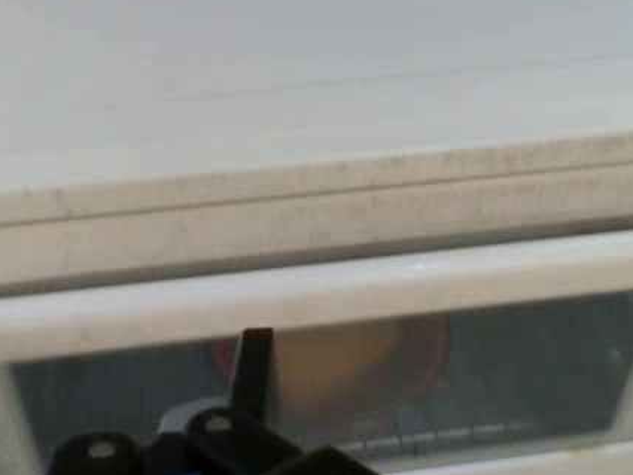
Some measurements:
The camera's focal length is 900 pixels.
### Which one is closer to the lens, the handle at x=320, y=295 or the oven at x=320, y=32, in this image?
handle

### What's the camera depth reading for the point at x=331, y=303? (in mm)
338

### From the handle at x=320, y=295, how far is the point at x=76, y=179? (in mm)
108

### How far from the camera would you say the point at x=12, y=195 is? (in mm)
350

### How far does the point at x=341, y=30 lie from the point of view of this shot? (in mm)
446

